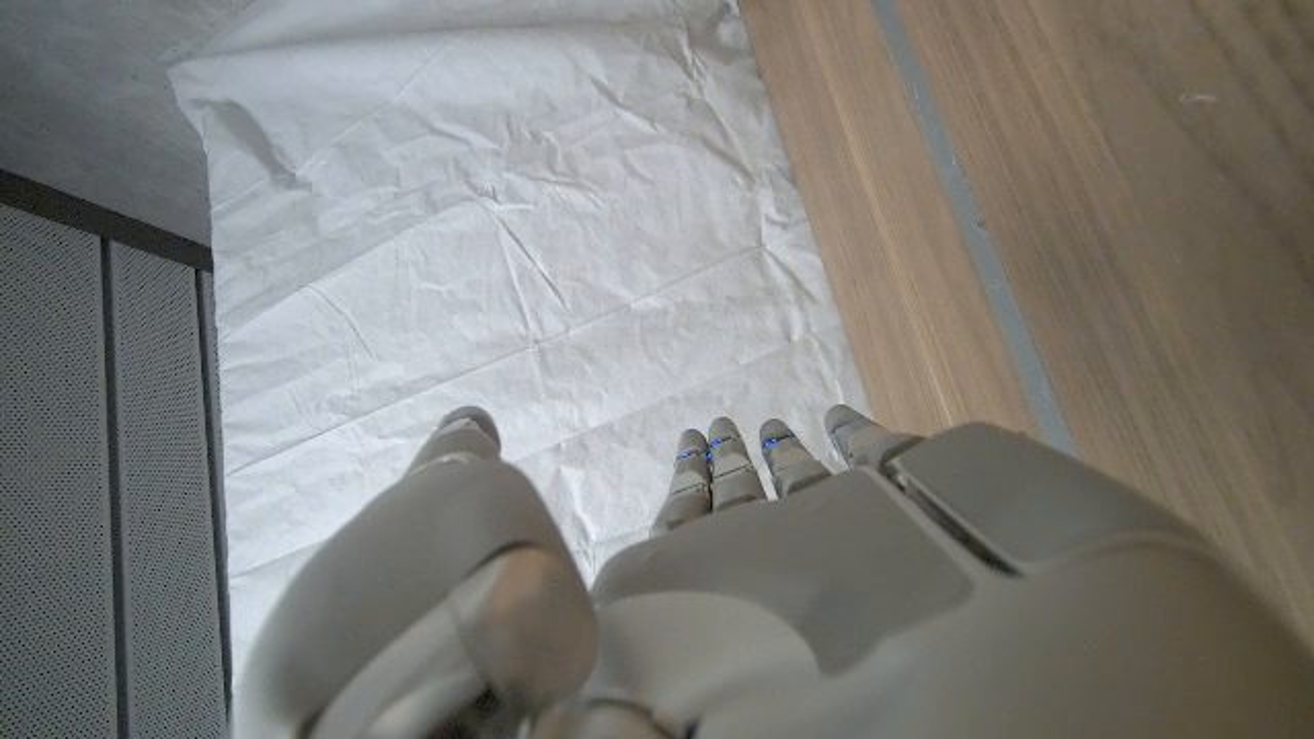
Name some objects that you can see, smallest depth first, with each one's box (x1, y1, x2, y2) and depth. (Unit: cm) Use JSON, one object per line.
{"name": "white crumpled sheet", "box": [170, 0, 864, 665], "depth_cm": 55.8}
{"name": "gray perforated panel", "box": [111, 244, 226, 737], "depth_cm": 105.6}

